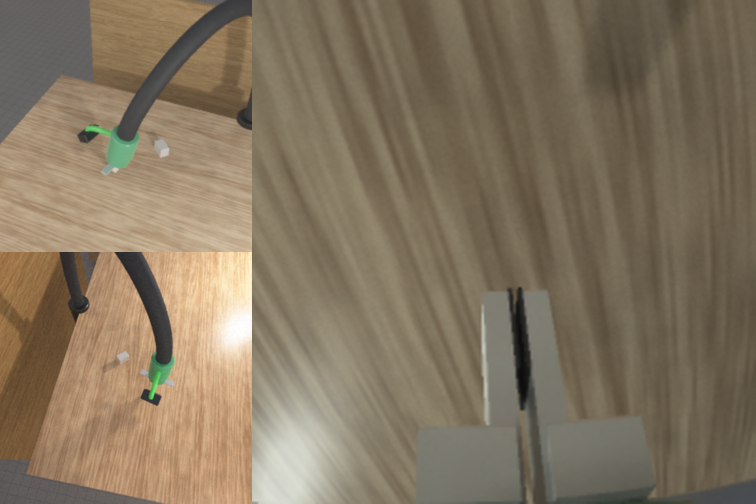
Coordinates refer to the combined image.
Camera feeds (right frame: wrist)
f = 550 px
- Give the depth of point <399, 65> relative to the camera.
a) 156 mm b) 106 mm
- b
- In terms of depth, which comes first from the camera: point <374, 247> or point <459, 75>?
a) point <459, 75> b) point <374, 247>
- a
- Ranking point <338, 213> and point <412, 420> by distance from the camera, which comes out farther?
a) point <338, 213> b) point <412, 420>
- b
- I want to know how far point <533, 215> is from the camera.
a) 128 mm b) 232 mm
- a
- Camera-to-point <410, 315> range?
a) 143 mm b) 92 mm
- a
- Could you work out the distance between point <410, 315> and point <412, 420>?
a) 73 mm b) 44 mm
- b
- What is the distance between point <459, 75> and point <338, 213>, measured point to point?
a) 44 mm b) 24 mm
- a
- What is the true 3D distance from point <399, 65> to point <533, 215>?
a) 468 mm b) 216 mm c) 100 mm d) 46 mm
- d
